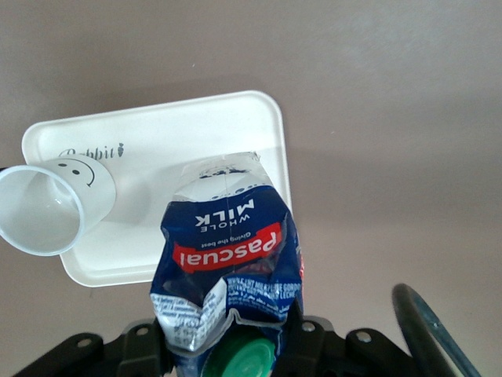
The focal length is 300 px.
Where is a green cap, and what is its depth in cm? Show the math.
Location: (251, 358)
Edge pixels: (212, 353), (274, 353)
Size in the image = 274 - 212 = 62 px
Real size ≈ 2.4 cm
Distance from the camera = focal length * real size / size in the image = 300 * 2.4 / 62 = 11.6 cm
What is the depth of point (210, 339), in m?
0.110
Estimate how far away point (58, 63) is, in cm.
33.3
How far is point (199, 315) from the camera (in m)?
0.108
